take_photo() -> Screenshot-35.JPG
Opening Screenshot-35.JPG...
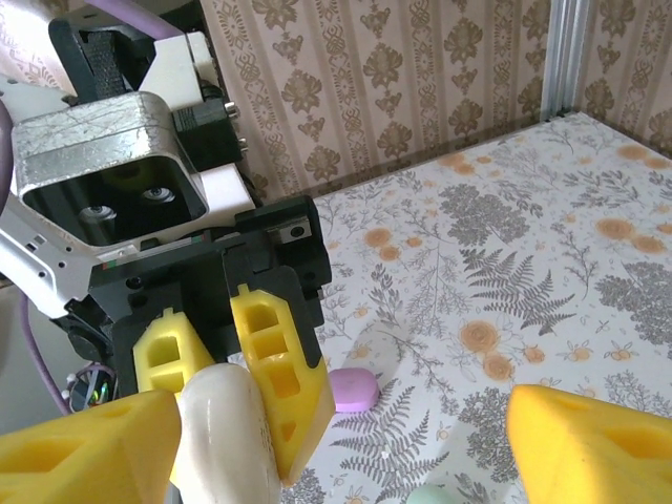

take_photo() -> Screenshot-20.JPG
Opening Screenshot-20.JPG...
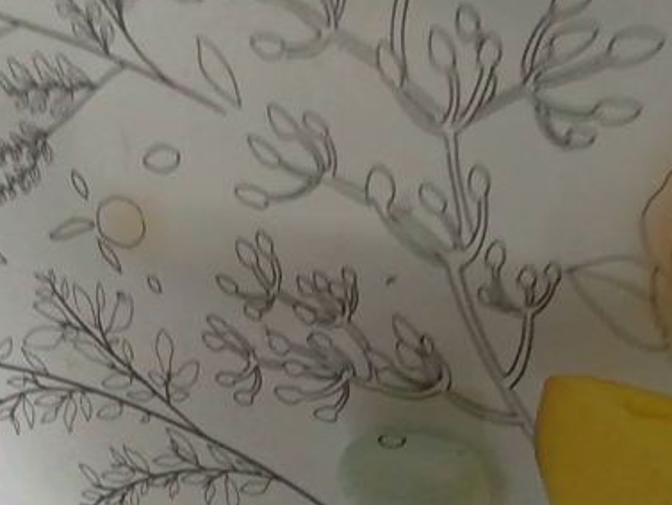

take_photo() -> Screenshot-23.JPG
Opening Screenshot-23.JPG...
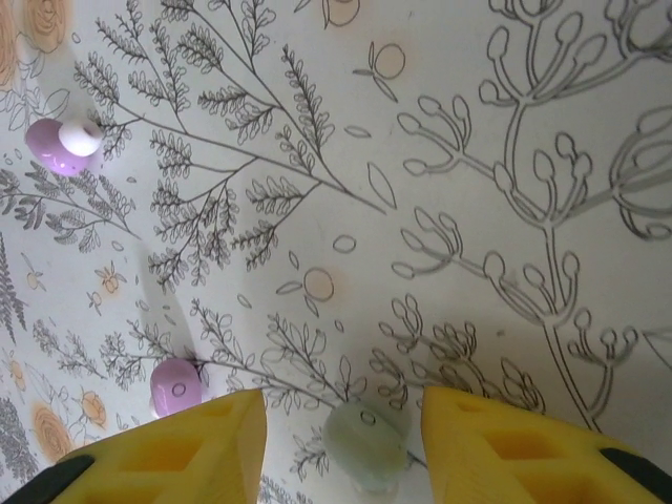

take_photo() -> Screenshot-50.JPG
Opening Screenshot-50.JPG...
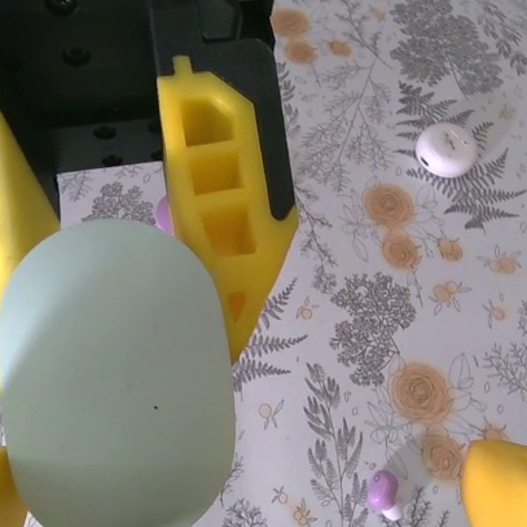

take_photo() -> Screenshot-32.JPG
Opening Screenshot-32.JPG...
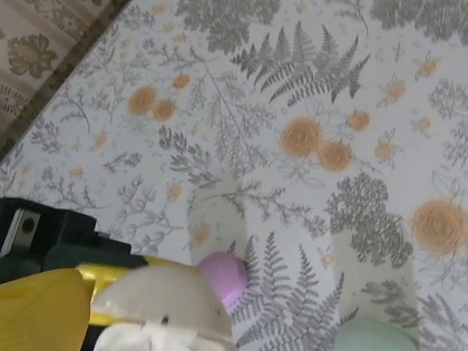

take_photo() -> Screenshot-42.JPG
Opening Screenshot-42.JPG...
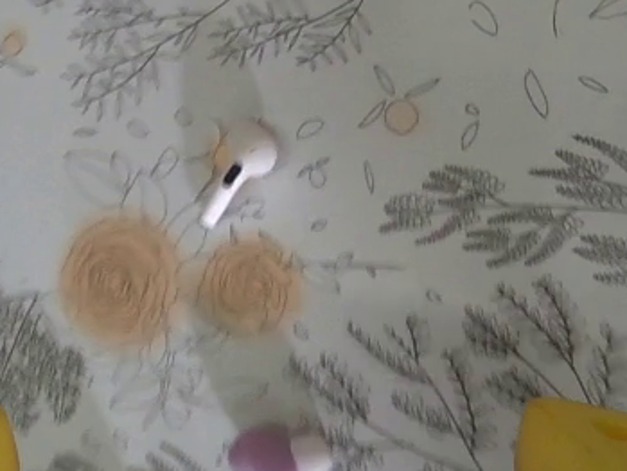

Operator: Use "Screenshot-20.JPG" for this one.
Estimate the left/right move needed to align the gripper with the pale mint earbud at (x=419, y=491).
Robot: Right: 2.3 cm
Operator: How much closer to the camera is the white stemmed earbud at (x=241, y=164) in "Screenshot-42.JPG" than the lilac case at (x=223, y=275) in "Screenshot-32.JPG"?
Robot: 16.5 cm
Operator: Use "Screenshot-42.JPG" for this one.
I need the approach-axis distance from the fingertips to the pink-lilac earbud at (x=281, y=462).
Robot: 6.3 cm
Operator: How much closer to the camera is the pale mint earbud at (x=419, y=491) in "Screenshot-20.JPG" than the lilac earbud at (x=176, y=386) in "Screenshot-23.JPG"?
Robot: 2.7 cm
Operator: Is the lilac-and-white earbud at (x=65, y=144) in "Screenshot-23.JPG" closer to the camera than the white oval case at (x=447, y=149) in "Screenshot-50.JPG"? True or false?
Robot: True
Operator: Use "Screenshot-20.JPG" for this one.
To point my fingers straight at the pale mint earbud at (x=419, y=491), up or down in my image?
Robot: Down
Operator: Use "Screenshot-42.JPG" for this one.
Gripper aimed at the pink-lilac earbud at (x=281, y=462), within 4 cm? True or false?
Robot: False
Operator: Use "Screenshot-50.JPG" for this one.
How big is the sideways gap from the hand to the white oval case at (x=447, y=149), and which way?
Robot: Right: 16.6 cm
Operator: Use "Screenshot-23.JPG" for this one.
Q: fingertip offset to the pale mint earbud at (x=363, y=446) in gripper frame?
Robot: Right: 0.4 cm, down: 1.2 cm, back: 0.1 cm
